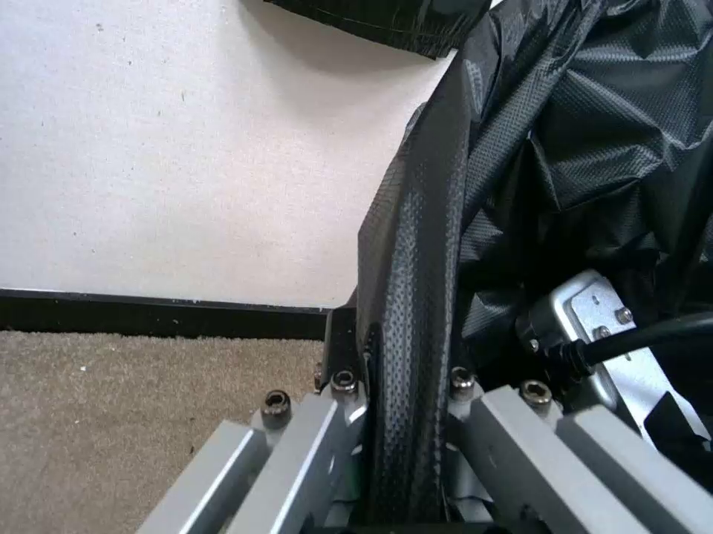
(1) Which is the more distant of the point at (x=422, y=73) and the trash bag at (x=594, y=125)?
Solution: The more distant is the point at (x=422, y=73).
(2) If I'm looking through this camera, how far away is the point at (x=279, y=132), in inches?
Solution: 17.7 inches or so.
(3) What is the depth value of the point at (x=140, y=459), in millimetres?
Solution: I'd say 448 millimetres.
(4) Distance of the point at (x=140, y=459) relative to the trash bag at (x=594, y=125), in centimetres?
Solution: Just about 52.2 centimetres.
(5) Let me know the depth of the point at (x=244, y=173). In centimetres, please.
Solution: That's 46.6 centimetres.
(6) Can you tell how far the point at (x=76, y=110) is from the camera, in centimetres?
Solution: The point at (x=76, y=110) sits about 38.5 centimetres away.
